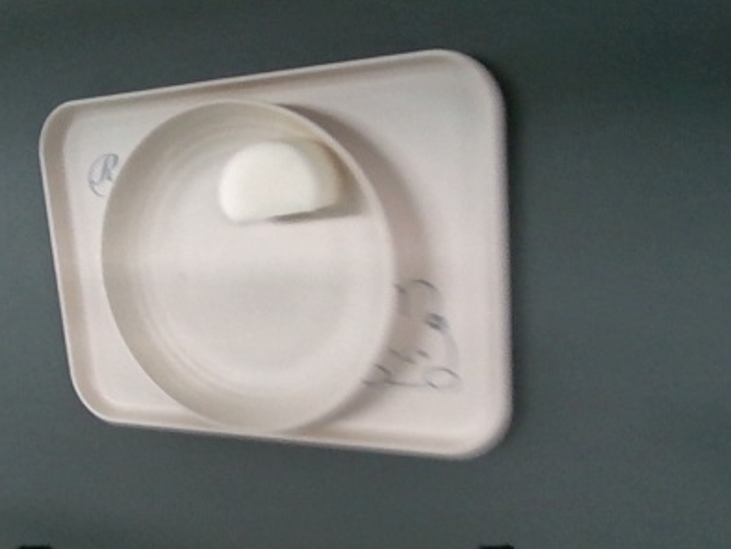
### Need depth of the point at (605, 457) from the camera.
Roughly 390 millimetres.

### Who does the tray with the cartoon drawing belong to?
I can't tell from the photo who owns the tray.

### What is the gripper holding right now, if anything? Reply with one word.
Nothing

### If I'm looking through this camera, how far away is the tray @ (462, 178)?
Roughly 387 millimetres.

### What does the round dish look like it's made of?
It looks like it's made of smooth, pale plastic, though it could be another material.

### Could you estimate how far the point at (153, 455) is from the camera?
Roughly 490 millimetres.

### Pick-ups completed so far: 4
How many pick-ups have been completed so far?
So far, 4 pick-ups have been completed.

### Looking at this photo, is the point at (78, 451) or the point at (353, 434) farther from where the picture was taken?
The point at (78, 451).

